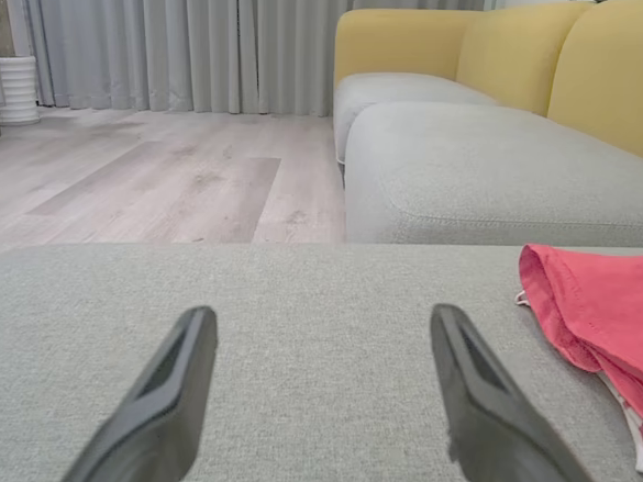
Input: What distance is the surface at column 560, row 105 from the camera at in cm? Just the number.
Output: 157
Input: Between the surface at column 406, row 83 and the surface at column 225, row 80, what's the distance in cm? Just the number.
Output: 186
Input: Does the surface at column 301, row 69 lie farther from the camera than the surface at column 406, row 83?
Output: yes
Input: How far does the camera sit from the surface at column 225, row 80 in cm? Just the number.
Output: 369
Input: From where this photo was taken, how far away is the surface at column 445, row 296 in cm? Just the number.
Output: 37
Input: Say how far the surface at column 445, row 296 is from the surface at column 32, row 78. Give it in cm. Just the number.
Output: 331
